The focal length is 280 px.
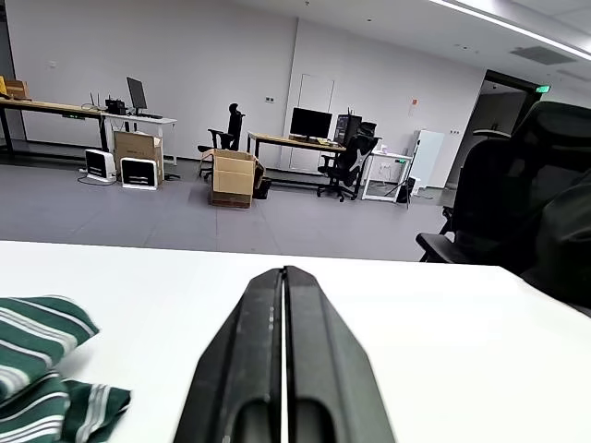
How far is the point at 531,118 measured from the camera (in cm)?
90.6

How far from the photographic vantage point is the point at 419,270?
489 mm

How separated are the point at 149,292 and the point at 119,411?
0.15 metres

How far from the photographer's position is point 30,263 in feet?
1.09

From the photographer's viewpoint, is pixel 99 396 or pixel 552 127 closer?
pixel 99 396

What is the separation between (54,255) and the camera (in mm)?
355

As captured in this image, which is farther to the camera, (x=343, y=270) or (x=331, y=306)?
(x=343, y=270)

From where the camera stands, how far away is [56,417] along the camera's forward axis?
0.17m

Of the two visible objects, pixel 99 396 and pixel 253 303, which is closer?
pixel 253 303

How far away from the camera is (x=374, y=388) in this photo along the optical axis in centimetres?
5.8

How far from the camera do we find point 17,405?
16.9 centimetres

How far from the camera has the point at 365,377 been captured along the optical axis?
0.06 m

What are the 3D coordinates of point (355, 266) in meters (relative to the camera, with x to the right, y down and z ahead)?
(0.103, 0.043, 0.463)

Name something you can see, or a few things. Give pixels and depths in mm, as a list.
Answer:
- shirt (42, 370): 185 mm

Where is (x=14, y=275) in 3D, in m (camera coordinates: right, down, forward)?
(-0.312, 0.039, 0.309)

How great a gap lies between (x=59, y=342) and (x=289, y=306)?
22.4cm

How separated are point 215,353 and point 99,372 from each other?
21.6 cm

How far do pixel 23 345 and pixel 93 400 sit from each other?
0.206ft
